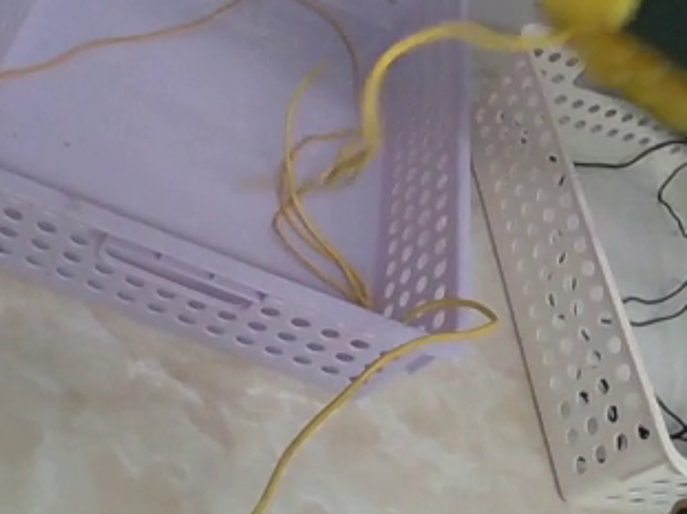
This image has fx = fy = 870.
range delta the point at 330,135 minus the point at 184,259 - 197mm
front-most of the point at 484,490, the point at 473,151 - The point at 484,490
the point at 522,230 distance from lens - 533mm
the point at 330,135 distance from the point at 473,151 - 107mm
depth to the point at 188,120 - 495mm
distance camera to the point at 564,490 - 476mm
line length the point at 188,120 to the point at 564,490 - 285mm
